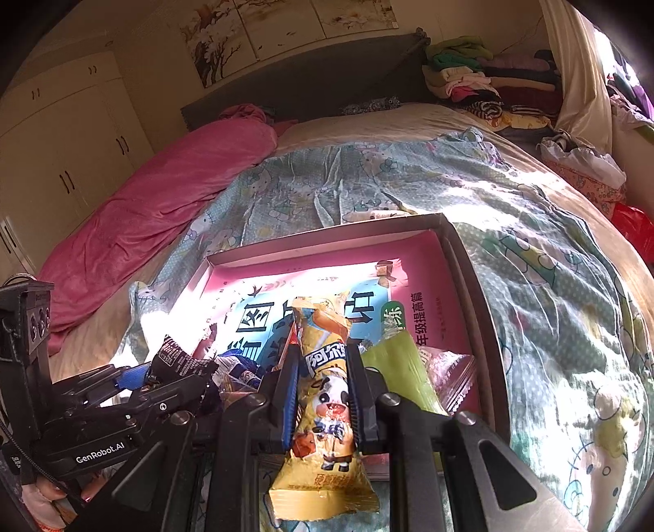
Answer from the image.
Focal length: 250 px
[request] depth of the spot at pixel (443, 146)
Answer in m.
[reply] Looks like 0.436 metres.
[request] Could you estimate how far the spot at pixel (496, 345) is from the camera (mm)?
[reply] The depth is 124 millimetres.
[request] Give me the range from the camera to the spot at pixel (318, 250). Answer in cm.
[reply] About 28.6 centimetres from the camera.
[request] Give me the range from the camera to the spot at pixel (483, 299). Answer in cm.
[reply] Its depth is about 14.7 centimetres.
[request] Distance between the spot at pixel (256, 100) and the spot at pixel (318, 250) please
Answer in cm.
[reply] It comes to 203.7 centimetres.
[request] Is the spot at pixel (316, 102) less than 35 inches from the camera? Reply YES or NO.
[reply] NO
